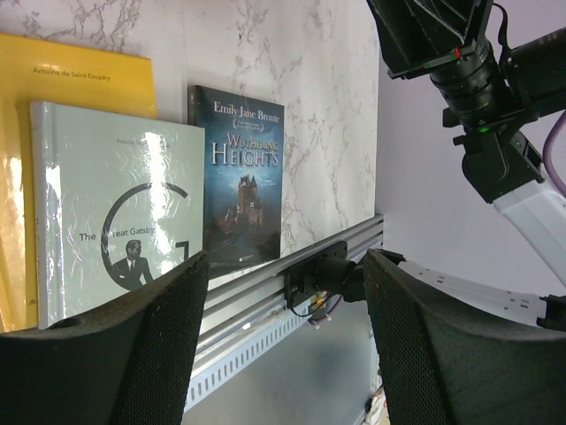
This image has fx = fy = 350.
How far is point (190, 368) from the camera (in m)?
0.122
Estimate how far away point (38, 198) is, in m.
0.253
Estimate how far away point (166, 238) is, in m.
0.338
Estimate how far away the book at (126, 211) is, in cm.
31.4
